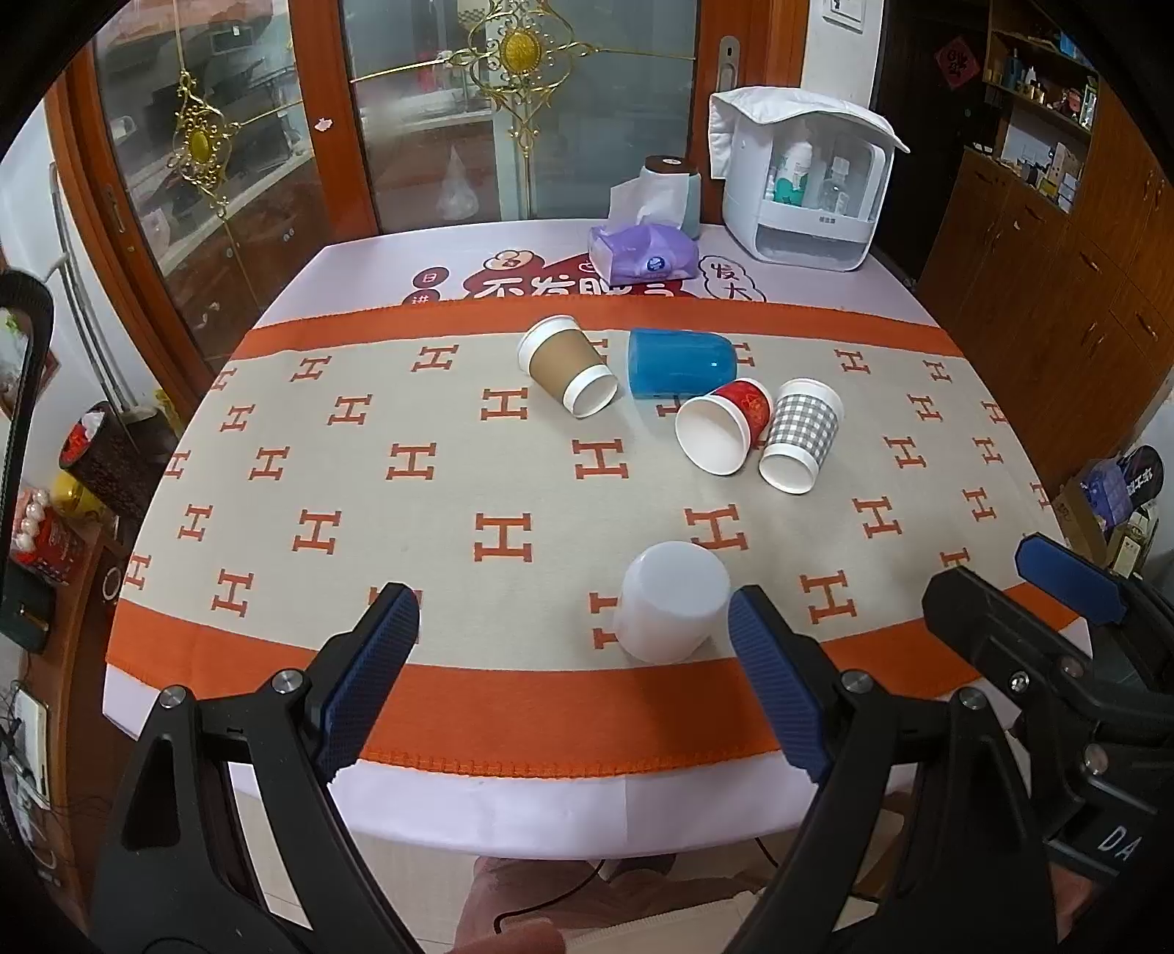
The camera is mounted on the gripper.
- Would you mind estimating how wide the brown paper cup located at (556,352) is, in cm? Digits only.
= 6.4
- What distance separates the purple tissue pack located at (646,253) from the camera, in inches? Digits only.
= 23.3
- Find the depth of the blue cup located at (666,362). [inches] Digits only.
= 17.2
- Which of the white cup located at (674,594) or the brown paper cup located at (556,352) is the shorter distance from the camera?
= white cup
